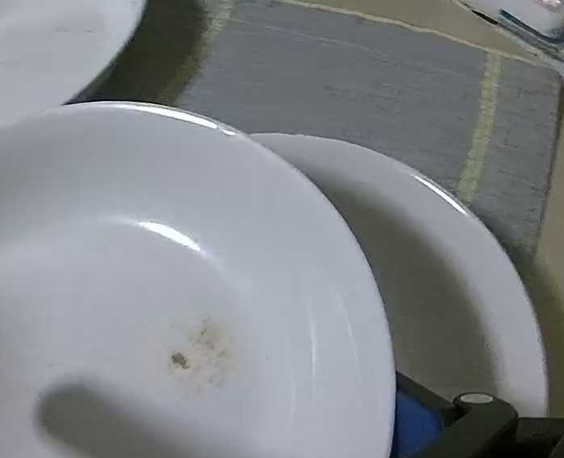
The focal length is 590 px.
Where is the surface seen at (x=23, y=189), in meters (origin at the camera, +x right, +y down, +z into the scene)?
(-0.077, -0.012, 0.168)

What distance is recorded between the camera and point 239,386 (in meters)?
0.14

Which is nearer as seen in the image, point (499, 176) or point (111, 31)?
point (499, 176)

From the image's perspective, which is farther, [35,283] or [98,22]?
[98,22]

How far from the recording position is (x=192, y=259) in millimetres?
161

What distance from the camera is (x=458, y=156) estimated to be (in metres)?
0.24

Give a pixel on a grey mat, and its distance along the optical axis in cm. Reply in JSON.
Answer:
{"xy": [335, 68], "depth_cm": 27.6}

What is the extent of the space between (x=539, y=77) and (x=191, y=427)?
0.22 meters

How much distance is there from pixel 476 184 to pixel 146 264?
0.14 metres

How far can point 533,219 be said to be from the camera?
0.731ft

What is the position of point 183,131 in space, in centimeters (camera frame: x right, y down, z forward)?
(-2.6, -2.6, 15.7)

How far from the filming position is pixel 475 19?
11.29 inches

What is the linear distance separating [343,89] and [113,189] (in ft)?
0.45

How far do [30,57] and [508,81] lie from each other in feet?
0.82

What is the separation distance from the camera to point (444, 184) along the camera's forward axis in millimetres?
235

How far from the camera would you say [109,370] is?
0.497 ft

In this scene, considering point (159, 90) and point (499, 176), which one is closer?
point (499, 176)

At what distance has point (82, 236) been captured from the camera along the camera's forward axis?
0.17 meters

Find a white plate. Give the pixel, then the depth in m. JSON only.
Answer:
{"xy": [94, 278], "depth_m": 0.163}
